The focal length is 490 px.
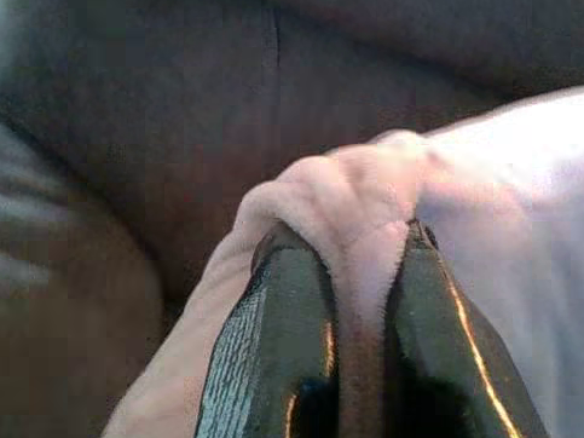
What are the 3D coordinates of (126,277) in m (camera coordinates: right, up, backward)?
(-0.148, -0.053, -0.445)

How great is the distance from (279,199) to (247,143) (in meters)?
0.412

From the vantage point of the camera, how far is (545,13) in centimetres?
51.4

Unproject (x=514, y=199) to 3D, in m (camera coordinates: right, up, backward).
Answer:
(0.055, 0.005, -0.120)

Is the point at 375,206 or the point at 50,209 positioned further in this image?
the point at 50,209

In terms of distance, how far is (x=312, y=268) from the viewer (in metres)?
0.072

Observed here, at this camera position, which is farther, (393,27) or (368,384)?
(393,27)

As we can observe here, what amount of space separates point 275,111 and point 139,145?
0.447 ft

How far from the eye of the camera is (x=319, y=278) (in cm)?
7.0

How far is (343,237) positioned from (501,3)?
0.521 metres

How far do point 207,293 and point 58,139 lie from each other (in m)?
0.424

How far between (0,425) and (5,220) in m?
0.179

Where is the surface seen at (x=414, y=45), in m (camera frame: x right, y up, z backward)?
(0.128, 0.181, -0.501)

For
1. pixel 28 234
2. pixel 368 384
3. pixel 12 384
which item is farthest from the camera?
pixel 28 234

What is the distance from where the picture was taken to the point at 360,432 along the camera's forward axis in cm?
6.5

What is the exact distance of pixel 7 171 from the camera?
44.6 cm

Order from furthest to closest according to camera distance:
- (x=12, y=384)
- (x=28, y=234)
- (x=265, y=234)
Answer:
(x=28, y=234)
(x=12, y=384)
(x=265, y=234)

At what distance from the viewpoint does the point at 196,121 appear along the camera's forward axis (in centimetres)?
47.2

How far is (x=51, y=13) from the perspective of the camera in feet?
1.443

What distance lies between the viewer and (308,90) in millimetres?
502

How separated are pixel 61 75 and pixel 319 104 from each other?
249 millimetres

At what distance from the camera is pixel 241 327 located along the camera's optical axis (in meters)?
0.064

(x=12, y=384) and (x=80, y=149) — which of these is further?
(x=80, y=149)
